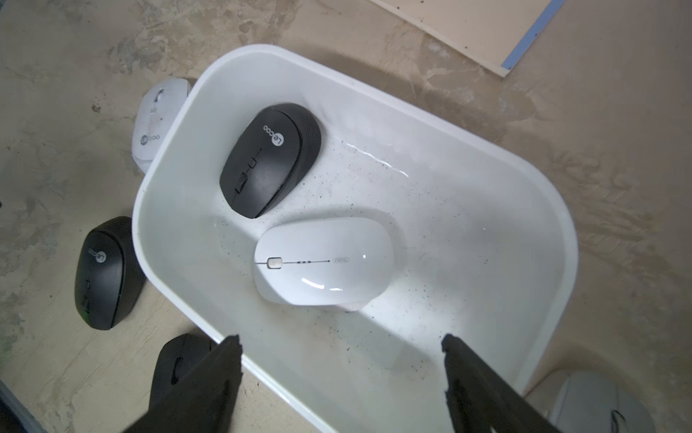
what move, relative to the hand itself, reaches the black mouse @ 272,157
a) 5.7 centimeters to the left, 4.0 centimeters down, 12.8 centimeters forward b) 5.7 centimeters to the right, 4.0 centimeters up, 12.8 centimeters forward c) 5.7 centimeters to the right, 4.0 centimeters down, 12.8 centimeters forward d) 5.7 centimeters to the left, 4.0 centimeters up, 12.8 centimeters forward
d
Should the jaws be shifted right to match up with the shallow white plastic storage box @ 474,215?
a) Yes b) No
a
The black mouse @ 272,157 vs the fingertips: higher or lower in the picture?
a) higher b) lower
a
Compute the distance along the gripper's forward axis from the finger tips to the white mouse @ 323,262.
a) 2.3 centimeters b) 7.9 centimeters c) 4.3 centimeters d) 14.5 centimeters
b
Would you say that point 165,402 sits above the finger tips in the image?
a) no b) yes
a
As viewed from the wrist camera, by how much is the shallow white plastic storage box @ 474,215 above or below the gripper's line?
0.3 centimeters up.
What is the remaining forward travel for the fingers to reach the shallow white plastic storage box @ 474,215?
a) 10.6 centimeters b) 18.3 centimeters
a
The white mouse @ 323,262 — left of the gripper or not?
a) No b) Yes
b
